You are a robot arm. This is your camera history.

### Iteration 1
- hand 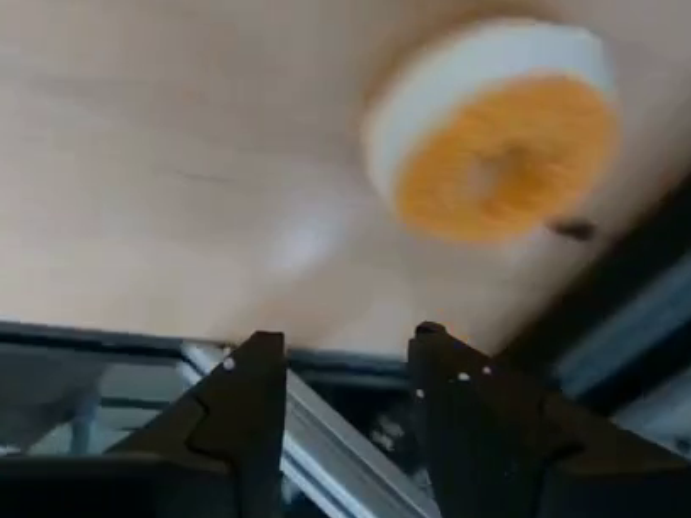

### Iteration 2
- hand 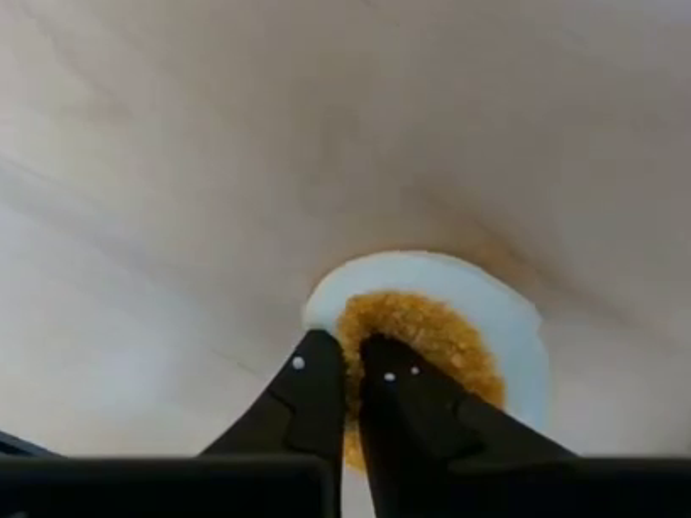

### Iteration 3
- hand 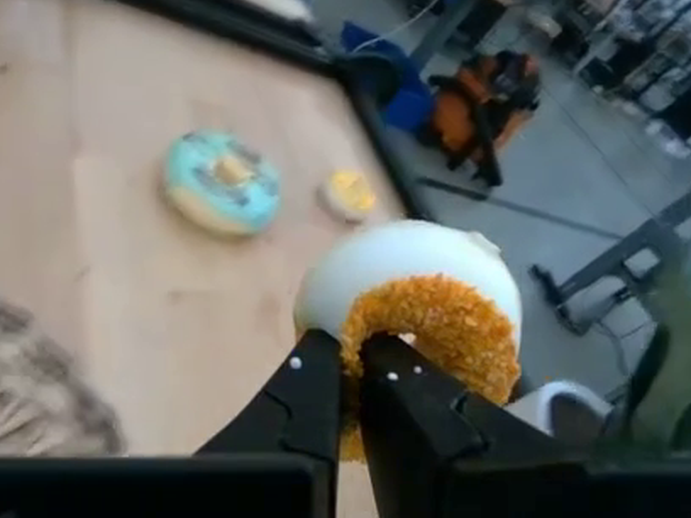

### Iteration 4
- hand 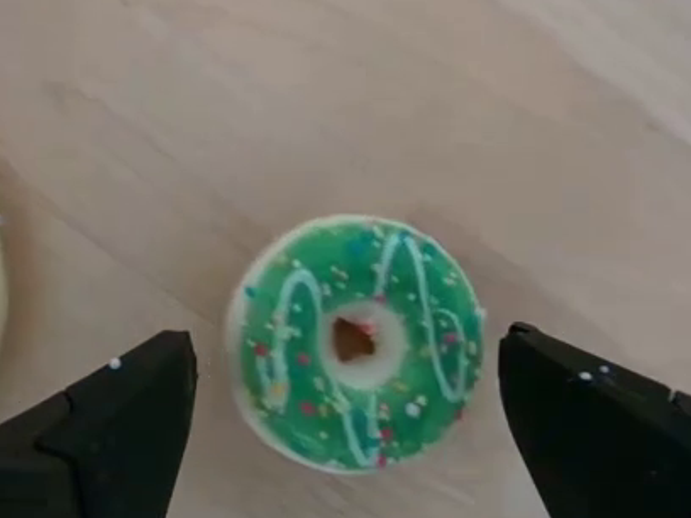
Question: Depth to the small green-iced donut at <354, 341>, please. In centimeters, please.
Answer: 10.2

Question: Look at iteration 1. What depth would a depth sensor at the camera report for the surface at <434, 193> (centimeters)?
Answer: 12.7

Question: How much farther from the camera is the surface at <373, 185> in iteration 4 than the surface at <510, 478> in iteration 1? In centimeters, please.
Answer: 4.8

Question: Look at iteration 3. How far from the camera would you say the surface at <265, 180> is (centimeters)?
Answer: 37.6

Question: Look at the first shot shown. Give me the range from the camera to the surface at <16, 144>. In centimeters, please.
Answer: 10.5

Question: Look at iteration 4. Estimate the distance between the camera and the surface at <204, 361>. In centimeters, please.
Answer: 11.1

